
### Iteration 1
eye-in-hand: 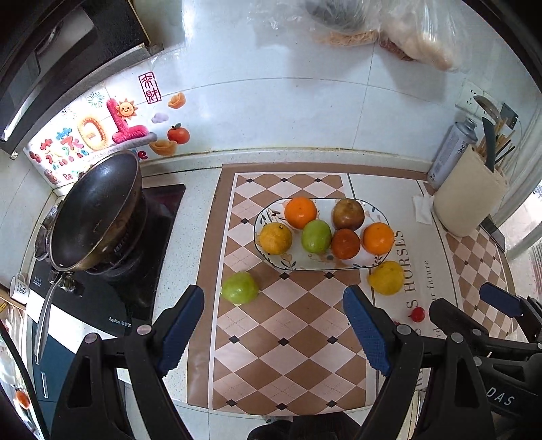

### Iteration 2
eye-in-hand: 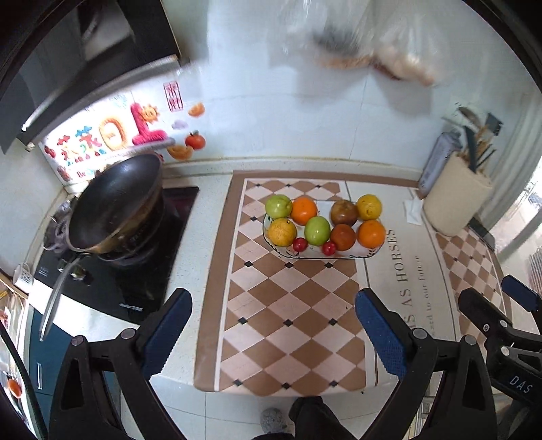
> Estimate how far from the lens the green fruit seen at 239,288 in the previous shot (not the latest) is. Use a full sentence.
The camera is separated from the green fruit seen at 239,288 in the previous shot (not the latest) by 0.318 meters.
